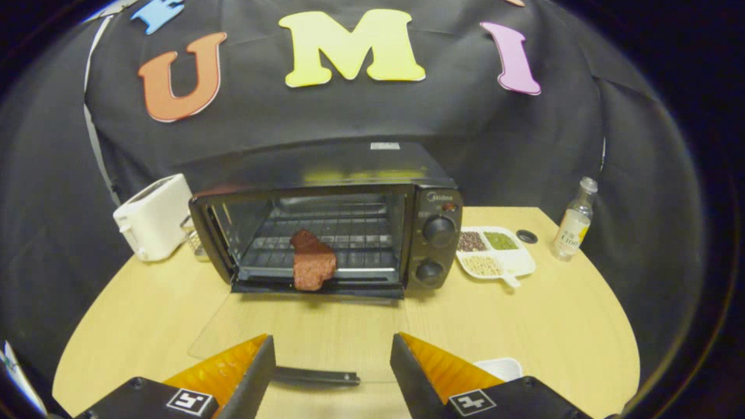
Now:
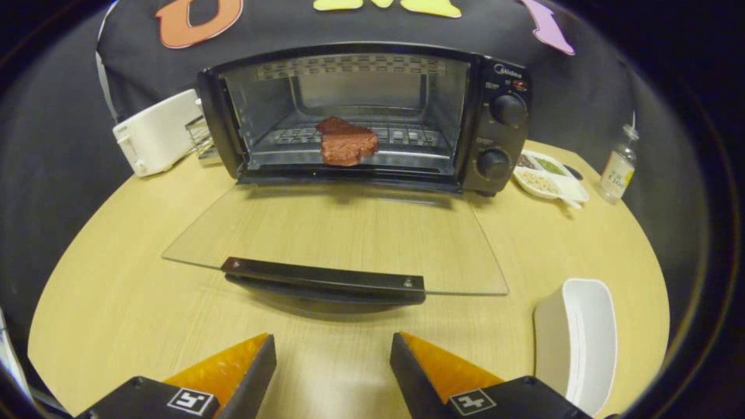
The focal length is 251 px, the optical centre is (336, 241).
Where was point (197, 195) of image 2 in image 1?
[197, 288]
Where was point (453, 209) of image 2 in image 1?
[400, 307]
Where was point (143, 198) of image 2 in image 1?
[149, 283]
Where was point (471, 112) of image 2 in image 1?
[408, 236]
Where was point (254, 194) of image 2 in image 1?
[245, 297]
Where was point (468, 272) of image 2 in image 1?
hidden
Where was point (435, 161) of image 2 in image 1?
[383, 273]
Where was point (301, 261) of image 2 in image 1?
[285, 356]
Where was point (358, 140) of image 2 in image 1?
[321, 262]
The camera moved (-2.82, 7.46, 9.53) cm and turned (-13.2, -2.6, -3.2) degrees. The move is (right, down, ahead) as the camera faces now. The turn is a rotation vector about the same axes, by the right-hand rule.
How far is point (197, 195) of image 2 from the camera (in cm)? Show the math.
Same point in image 1: (197, 288)
Lens distortion: too large to triangulate
Estimated depth: about 33.0 cm
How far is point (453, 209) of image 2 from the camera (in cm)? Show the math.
Same point in image 1: (400, 307)
Lens distortion: too large to triangulate
Estimated depth: about 26.1 cm
